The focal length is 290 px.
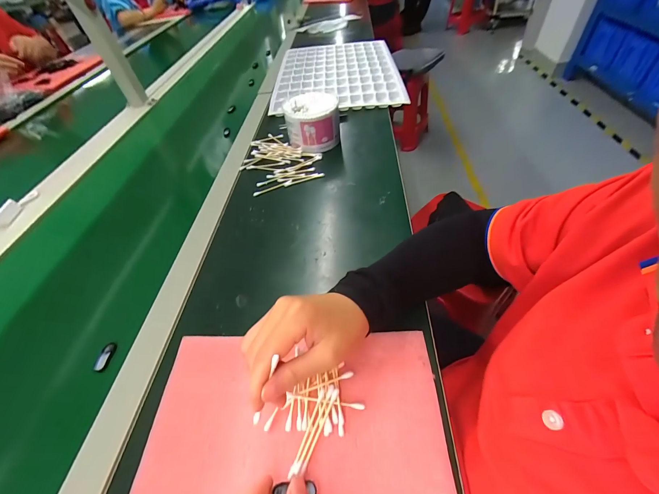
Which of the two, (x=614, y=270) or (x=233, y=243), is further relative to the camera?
(x=233, y=243)

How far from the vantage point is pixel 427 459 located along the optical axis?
9.10 inches

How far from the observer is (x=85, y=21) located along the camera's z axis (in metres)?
0.646

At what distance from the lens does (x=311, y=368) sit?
21.6 cm

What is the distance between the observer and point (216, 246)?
0.420 m

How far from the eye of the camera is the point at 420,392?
26.4 cm

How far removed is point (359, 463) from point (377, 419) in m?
0.036

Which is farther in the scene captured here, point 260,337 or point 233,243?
point 233,243

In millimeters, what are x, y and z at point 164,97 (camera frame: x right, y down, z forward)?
(-489, -443, 855)

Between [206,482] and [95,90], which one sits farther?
[95,90]

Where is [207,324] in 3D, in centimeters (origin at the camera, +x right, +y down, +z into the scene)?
(-14.4, 9.2, 34.0)

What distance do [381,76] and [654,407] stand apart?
2.606 ft

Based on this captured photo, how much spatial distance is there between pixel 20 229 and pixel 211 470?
0.589 metres

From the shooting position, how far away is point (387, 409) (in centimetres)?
25.7

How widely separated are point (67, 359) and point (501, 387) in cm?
134.4

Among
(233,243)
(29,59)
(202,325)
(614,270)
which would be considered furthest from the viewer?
(29,59)

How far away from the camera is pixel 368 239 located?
1.386ft

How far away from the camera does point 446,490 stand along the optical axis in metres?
0.218

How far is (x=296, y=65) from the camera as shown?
2.749ft

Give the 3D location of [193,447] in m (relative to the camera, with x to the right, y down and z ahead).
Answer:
(-0.120, 0.177, 0.254)

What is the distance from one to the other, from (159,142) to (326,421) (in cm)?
105.7

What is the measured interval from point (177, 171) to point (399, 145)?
1.288 metres

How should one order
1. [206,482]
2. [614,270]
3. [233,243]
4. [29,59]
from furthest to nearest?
[29,59], [233,243], [206,482], [614,270]
